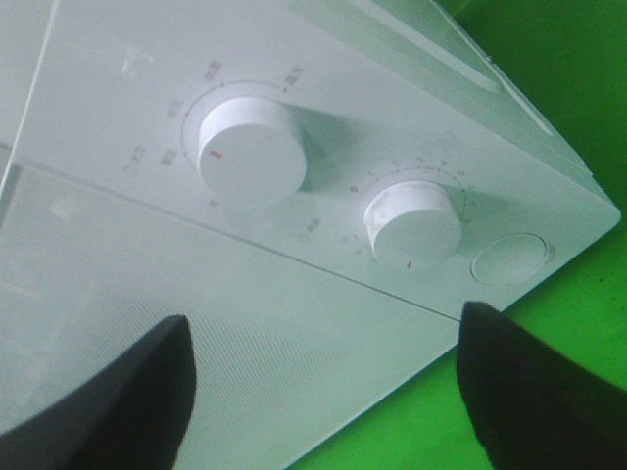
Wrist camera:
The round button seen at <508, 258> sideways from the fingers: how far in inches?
3.5 right
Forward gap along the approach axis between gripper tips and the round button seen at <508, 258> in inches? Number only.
3.8
